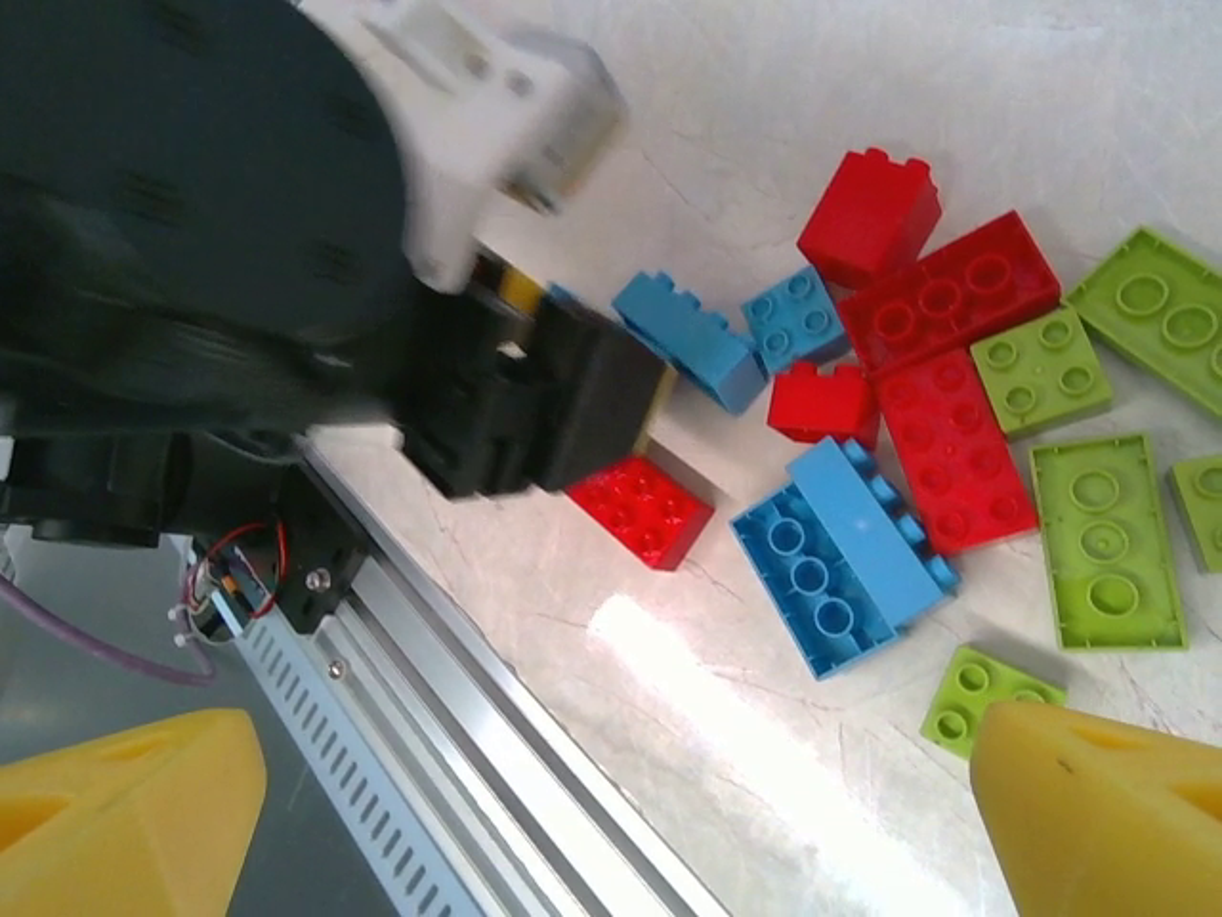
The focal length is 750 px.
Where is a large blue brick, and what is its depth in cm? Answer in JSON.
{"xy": [718, 358], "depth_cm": 28.0}
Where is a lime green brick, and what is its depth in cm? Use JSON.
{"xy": [1096, 488], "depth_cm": 22.9}
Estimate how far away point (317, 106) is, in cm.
12.3
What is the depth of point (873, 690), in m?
0.261
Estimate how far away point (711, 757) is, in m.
0.288
